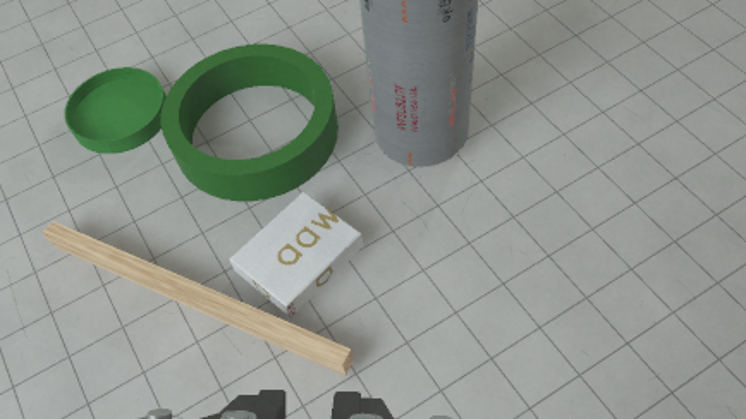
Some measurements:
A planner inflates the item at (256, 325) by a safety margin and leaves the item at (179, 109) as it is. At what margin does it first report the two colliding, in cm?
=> 5.4
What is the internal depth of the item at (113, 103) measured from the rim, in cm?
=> 0.8
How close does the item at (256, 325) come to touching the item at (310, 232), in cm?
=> 0.7
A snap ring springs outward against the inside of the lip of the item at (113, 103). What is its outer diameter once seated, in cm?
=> 5.6
